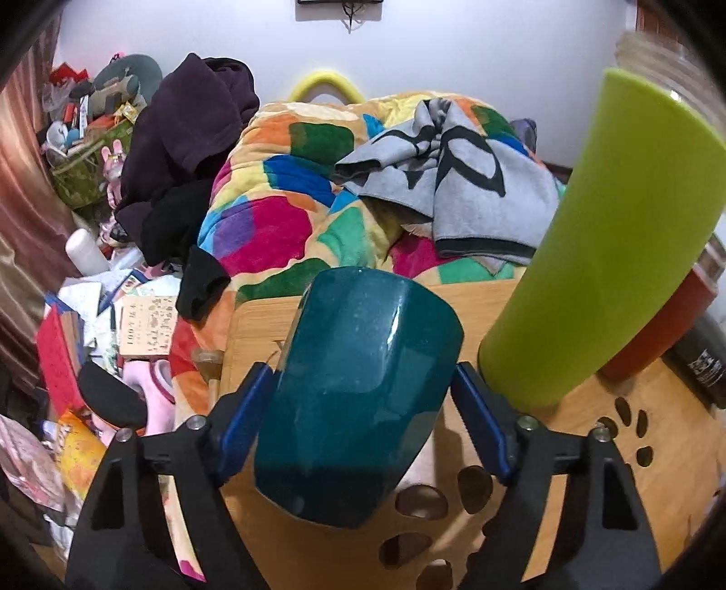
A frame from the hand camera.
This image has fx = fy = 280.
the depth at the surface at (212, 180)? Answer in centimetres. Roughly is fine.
I'd estimate 48 cm.
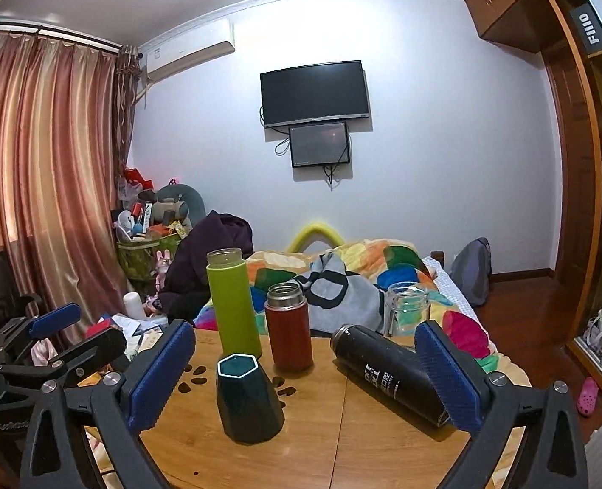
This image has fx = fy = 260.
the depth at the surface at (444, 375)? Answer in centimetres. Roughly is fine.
I'd estimate 8 cm.
